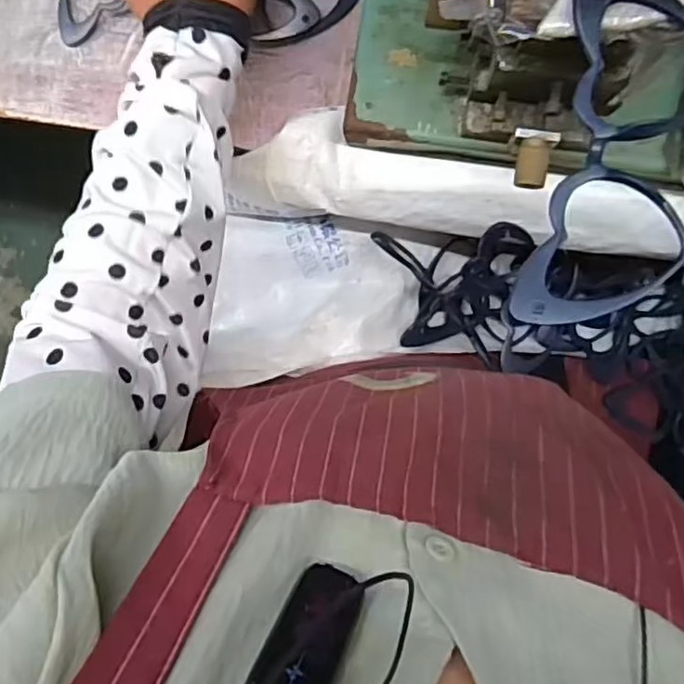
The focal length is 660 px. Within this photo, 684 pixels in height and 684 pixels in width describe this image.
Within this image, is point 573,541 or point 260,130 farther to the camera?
point 260,130

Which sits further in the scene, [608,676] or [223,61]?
[223,61]

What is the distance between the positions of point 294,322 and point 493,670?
1.224 feet

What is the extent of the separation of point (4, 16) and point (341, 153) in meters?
0.292

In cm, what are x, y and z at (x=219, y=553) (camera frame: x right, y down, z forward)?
(-4.6, 7.8, 24.8)

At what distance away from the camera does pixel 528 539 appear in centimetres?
28.0

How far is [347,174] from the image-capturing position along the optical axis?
471mm

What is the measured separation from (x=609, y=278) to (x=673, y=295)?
0.069 meters

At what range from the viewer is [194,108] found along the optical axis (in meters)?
0.361

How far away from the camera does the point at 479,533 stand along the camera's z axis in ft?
0.909

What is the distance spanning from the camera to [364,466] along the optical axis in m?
0.287

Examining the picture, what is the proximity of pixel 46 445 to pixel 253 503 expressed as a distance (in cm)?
9.5

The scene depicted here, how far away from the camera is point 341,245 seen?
1.833 feet

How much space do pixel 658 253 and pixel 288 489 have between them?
0.337 meters

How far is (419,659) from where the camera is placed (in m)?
0.233

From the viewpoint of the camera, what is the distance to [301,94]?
47.1 cm

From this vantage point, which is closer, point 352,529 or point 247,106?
point 352,529

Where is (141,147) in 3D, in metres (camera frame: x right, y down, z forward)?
(-0.113, -0.109, 0.357)

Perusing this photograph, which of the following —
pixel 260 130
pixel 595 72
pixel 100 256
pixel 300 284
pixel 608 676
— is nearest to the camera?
pixel 608 676

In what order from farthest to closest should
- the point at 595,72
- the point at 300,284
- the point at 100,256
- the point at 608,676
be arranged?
the point at 300,284 > the point at 100,256 > the point at 595,72 > the point at 608,676

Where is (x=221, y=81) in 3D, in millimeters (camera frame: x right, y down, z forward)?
(-71, -154, 375)

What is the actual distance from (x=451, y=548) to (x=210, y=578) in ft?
0.316

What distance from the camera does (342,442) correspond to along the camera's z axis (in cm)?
29.6
